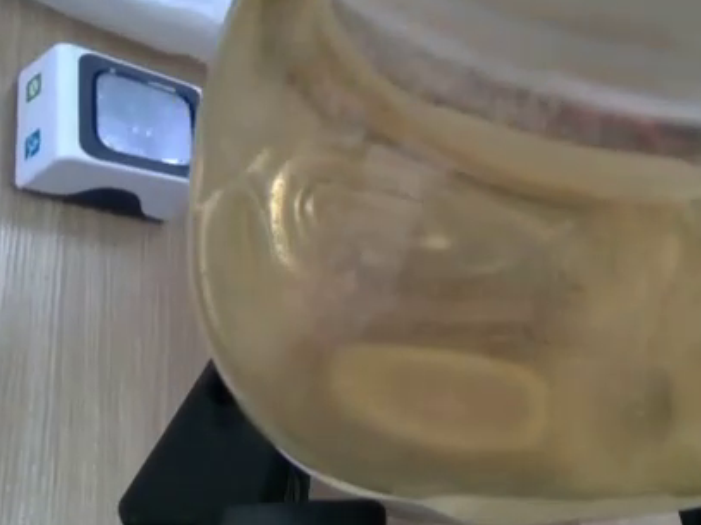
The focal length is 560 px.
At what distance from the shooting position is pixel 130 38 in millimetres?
509

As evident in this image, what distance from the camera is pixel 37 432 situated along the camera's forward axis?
36.3 centimetres

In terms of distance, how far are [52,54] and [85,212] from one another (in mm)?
111

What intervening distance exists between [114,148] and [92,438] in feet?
0.631

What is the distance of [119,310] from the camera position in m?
0.435

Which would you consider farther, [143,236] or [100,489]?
[143,236]

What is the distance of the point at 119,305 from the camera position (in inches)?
17.18

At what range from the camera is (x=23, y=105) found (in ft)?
1.344

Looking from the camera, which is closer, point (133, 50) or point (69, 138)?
point (69, 138)

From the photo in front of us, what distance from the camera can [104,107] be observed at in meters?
0.413

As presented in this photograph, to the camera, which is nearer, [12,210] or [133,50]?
[12,210]

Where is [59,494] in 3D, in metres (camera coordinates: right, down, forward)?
(-0.172, 0.140, 0.359)

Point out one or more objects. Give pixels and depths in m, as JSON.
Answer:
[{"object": "scanner", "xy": [105, 133], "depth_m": 0.405}]

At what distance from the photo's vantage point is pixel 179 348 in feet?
1.515

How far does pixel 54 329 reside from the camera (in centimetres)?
39.4

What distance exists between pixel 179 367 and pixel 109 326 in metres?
0.063

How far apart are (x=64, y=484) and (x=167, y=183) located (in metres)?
0.206

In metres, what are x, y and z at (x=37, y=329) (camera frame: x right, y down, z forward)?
(-0.199, 0.043, 0.386)
